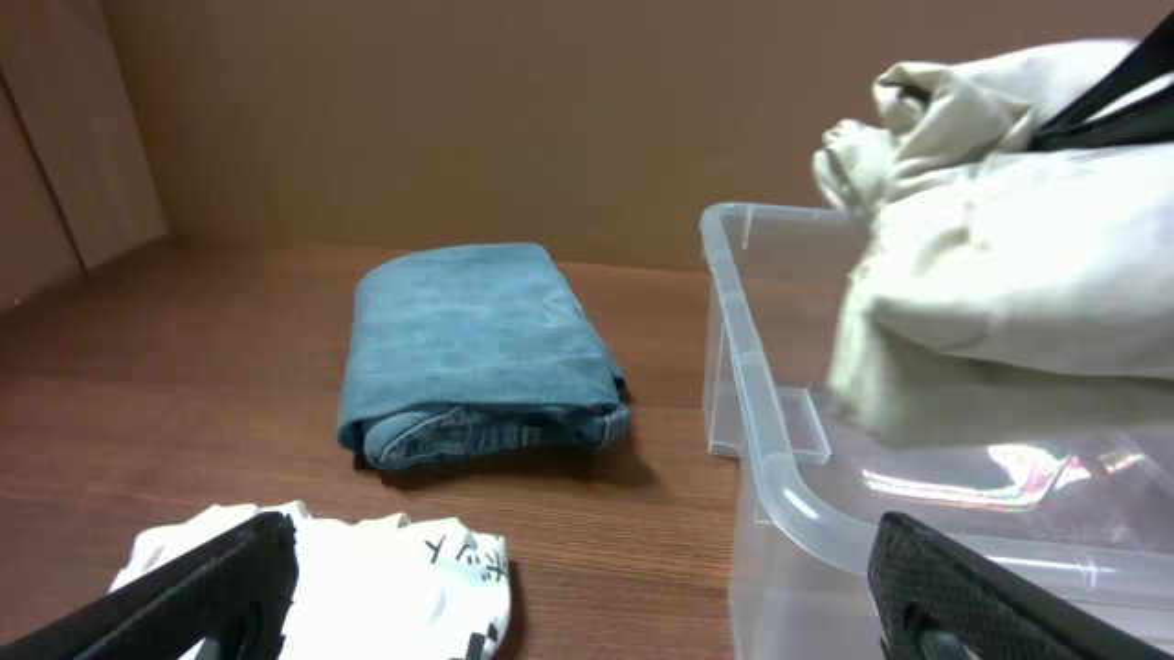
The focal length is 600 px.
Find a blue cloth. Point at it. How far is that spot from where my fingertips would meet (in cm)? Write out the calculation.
Where the fingertips would meet: pixel (583, 542), depth ≈ 9.5 cm
Blue cloth: pixel (483, 373), depth ≈ 35.4 cm
Forward = object depth - fingertip depth = 35.4 - 9.5 = 25.9 cm
Right of the fingertips ≈ -6.2 cm
Down from the fingertips ≈ -0.9 cm
Total distance = √(forward² + right² + down²) = √(25.9² + (-6.2)² + (-0.9)²) = 26.6 cm
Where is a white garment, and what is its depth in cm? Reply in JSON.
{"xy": [400, 594], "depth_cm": 24.3}
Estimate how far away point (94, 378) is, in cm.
40.9
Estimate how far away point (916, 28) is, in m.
0.487
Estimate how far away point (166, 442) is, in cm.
35.7
